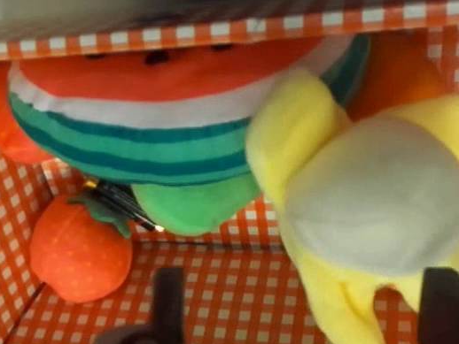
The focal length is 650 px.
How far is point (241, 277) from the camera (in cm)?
33.9
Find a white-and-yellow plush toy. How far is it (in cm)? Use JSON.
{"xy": [362, 181], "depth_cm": 17.9}
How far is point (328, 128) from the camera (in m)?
0.19
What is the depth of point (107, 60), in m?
0.22
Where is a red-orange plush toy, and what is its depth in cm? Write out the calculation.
Pixel: (82, 237)
Opposite edges: (37, 221), (124, 279)
Size in pixels = √((124 − 37)² + (279 − 221)²) = 105 px
Actual size ≈ 5.4 cm
Distance from the camera = focal length × actual size ÷ size in pixels = 650 × 5.4 ÷ 105 = 33.4 cm
